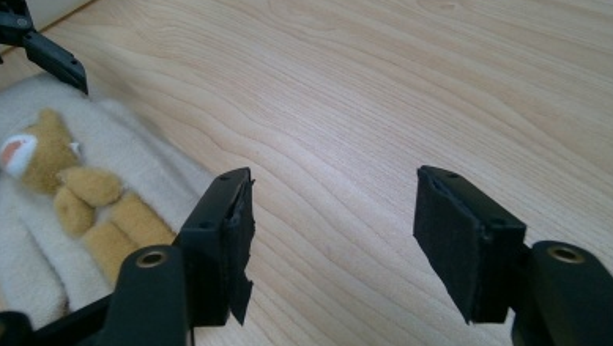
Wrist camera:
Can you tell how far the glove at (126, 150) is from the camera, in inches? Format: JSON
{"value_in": 7.1}
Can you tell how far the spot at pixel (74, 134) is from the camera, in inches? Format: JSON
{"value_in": 7.1}
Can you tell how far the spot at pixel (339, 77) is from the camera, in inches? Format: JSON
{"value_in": 9.2}
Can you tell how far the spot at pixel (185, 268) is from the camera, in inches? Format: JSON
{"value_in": 2.6}
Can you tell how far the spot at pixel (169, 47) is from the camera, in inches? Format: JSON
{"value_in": 11.0}
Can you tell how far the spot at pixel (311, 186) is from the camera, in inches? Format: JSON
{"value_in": 7.6}
